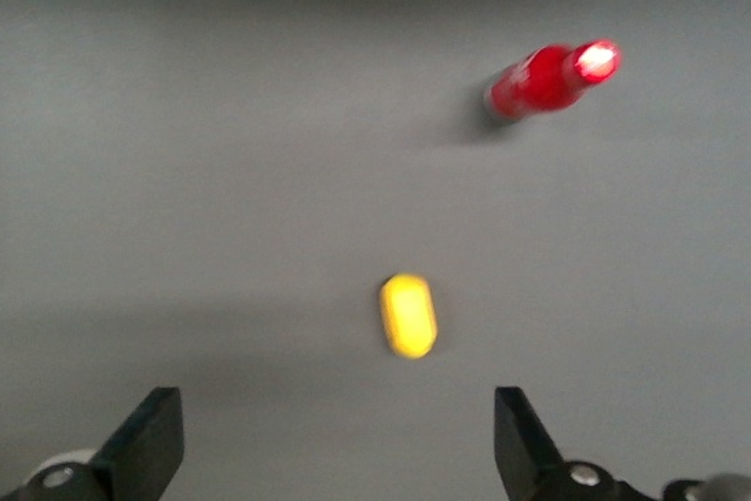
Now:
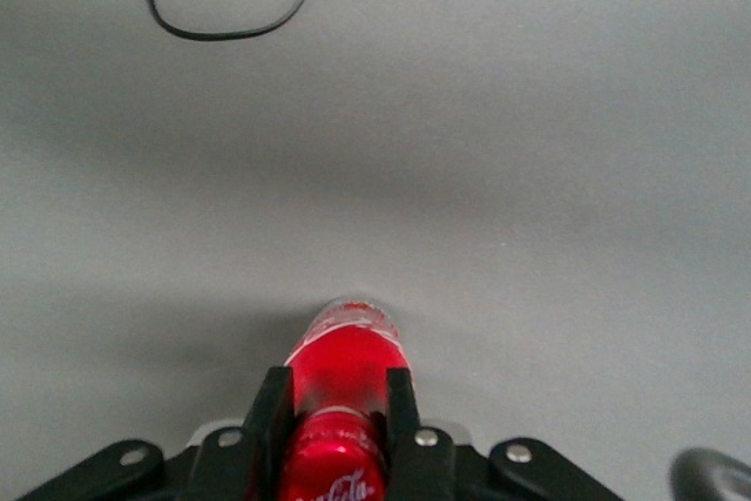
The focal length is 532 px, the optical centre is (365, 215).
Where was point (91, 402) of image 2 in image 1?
[371, 146]
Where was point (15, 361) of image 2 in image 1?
[326, 129]
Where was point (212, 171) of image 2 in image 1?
[413, 3]
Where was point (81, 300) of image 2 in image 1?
[355, 90]
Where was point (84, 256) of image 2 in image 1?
[351, 65]
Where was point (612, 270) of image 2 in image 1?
[655, 26]
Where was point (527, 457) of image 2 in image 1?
on the gripper
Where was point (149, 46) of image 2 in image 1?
out of view
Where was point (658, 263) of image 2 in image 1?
[683, 17]
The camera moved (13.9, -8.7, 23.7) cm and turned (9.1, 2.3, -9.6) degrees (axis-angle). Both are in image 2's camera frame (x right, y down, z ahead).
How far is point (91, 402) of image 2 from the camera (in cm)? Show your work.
Same point in image 1: (371, 146)
Lens distortion: small
Without the rotation = (371, 146) rotated by (-9.1, -2.3, 9.6) degrees = (354, 231)
Parallax in x = 354 − 91 = 263 px
Pixels from centre = 354 − 365 = -11 px
Depth = (focal length × move right − pixels from centre × move ahead) ÷ parallax = (532 × 13.9 − (-11) × 23.7) ÷ 263 = (7394.8 − (-260.7)) ÷ 263 = 7655.5 ÷ 263 = 29.1 cm
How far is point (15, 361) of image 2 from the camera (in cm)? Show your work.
Same point in image 1: (326, 129)
Lens distortion: small
Without the rotation = (326, 129) rotated by (-9.1, -2.3, 9.6) degrees = (313, 207)
Parallax in x = 313 − 15 = 298 px
Pixels from centre = 313 − 365 = -52 px
Depth = (focal length × move right − pixels from centre × move ahead) ÷ parallax = (532 × 13.9 − (-52) × 23.7) ÷ 298 = (7394.8 − (-1232.4)) ÷ 298 = 8627.2 ÷ 298 = 29.0 cm
